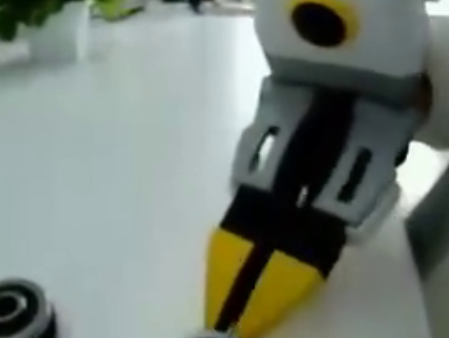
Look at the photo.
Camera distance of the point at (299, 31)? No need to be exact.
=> It's roughly 13 cm from the lens.
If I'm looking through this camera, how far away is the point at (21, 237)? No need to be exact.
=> 20 cm.
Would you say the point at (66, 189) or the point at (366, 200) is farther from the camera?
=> That's the point at (66, 189).
